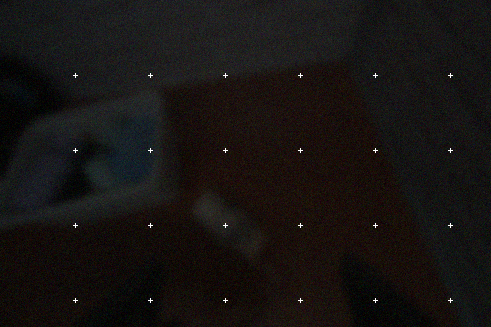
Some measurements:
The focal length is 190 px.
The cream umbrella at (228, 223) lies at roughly 35.3 cm from the camera.
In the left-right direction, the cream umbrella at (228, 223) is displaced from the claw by 5.6 cm left.
